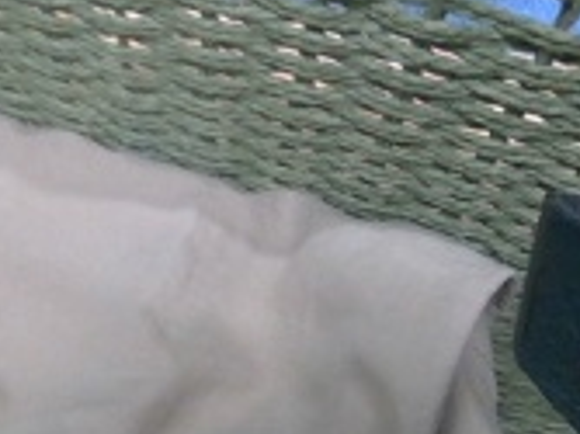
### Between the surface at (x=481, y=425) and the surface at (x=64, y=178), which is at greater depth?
the surface at (x=64, y=178)

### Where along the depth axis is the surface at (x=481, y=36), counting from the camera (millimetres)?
182 millimeters

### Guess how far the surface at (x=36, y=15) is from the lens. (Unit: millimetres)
219 millimeters

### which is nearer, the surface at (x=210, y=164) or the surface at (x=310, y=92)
the surface at (x=310, y=92)

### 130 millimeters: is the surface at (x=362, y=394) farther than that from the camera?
yes

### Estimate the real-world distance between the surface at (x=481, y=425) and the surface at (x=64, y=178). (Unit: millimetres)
145 millimeters

